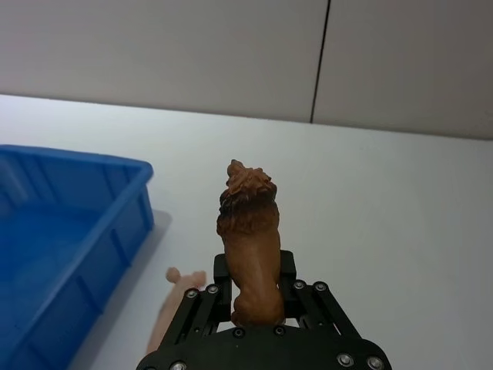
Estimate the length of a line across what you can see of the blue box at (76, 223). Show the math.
True size ≈ 17.7 cm
Endpoints: (76, 153), (76, 350)
Apparent size = 350 − 153 = 197 px
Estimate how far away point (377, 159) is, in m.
0.431
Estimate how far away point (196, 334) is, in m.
0.117
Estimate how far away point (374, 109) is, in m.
0.483
